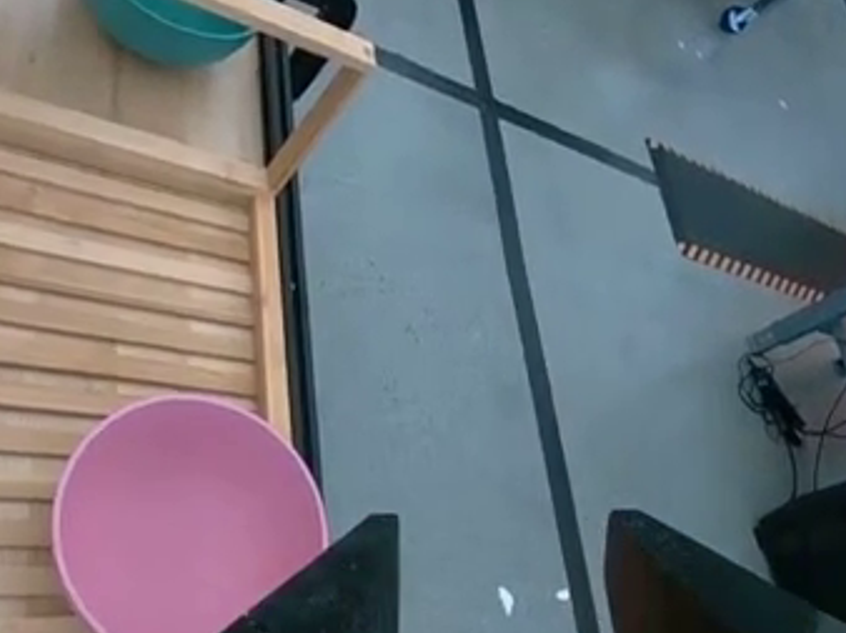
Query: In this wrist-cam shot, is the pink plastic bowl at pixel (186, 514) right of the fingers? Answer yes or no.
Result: No.
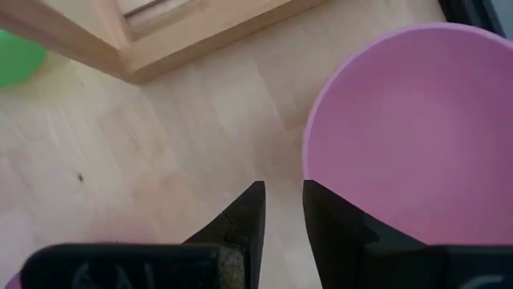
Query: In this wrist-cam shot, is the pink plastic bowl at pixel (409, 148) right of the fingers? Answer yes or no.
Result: Yes.
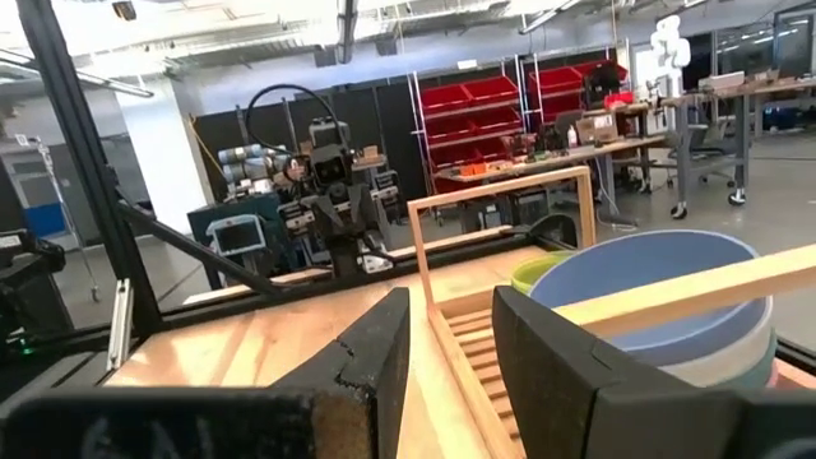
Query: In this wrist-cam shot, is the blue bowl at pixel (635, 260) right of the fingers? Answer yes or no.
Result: Yes.
